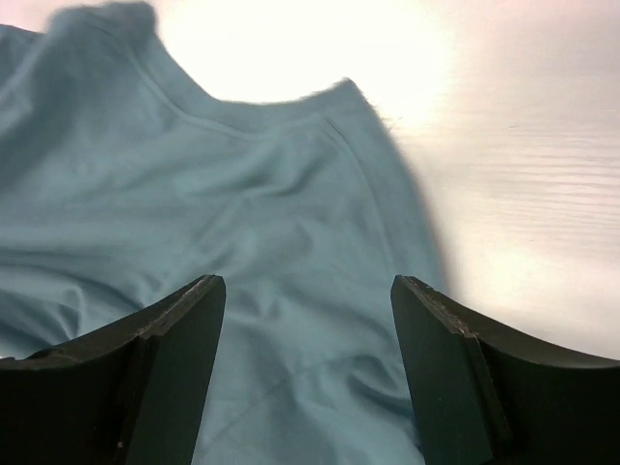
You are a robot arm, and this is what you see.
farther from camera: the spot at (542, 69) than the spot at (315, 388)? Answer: No
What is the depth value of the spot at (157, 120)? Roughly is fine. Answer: It's roughly 283 mm from the lens.
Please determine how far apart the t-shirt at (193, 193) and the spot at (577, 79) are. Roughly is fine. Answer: 249 mm
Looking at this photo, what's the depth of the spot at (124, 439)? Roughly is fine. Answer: Estimated at 72 mm.
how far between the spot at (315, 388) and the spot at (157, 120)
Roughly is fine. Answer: I'd say 225 mm.
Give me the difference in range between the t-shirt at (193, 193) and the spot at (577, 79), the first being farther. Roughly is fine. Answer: My estimate is 86 mm.
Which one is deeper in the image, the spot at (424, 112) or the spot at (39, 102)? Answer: The spot at (39, 102), I'd say.
